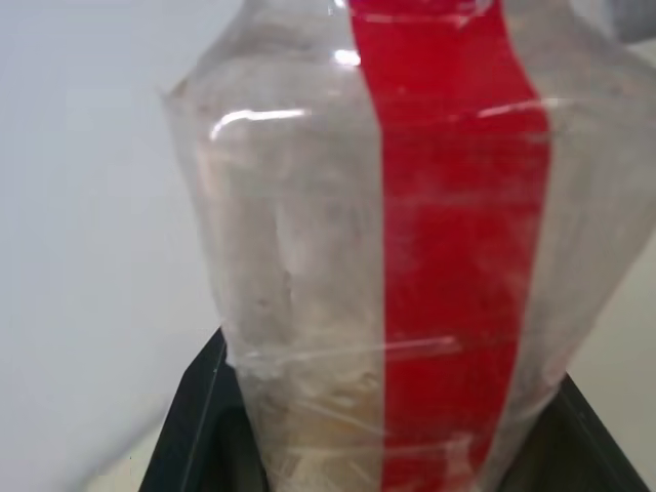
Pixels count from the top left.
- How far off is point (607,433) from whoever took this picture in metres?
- ~0.06 metres
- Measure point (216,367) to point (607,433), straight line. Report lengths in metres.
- ~0.06 metres
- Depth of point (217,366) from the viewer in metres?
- ~0.07 metres
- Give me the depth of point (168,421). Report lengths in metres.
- ~0.06 metres
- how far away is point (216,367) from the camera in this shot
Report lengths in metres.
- ~0.07 metres
